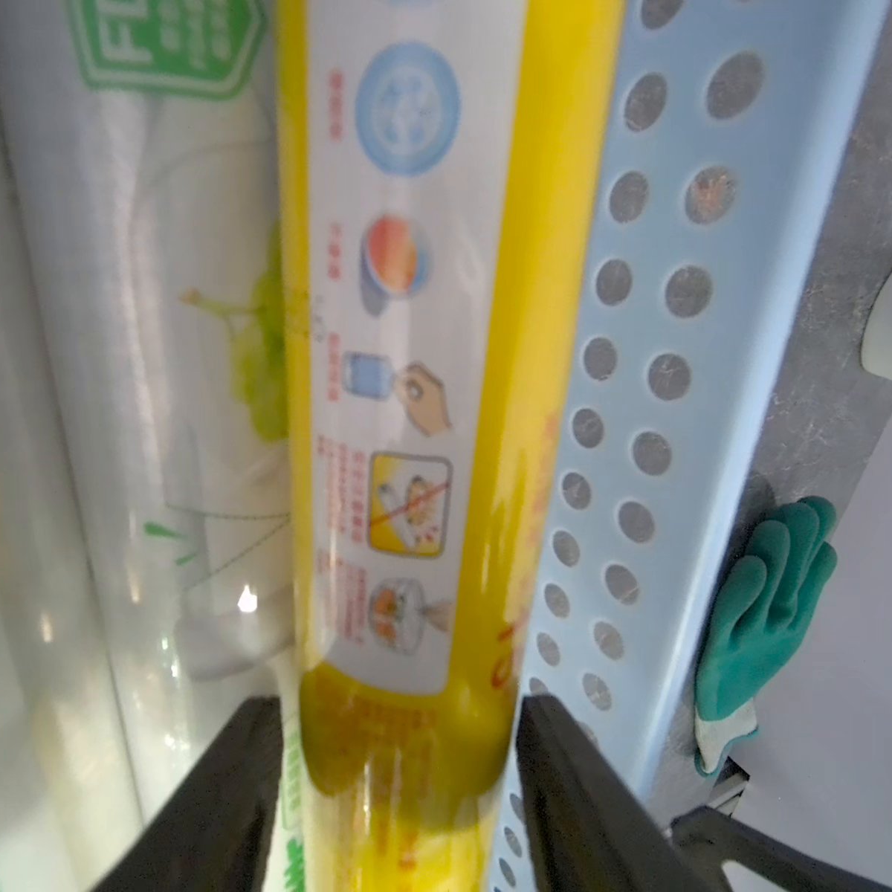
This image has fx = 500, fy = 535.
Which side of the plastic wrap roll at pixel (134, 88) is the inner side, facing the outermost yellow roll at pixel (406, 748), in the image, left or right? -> right
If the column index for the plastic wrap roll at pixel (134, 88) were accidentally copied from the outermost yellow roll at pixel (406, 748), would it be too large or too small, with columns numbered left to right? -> too large
